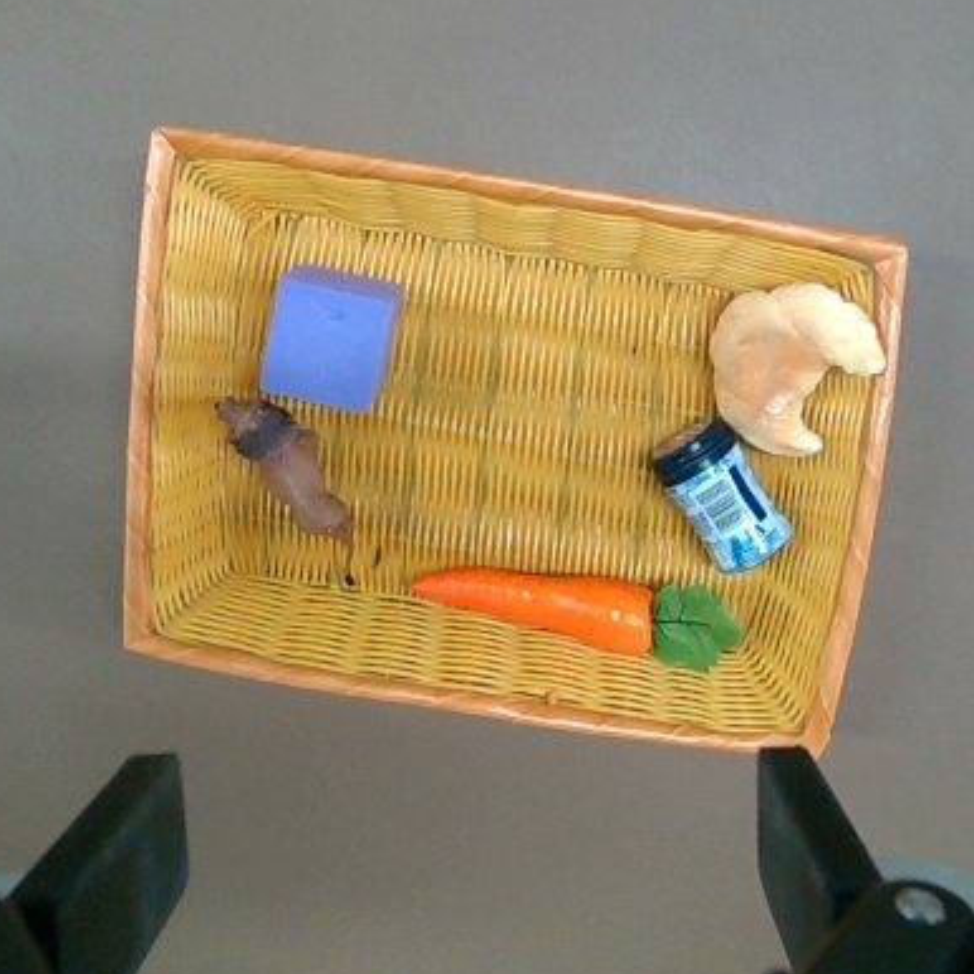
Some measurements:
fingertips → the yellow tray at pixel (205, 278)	43.2 centimeters
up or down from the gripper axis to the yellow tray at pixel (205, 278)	up
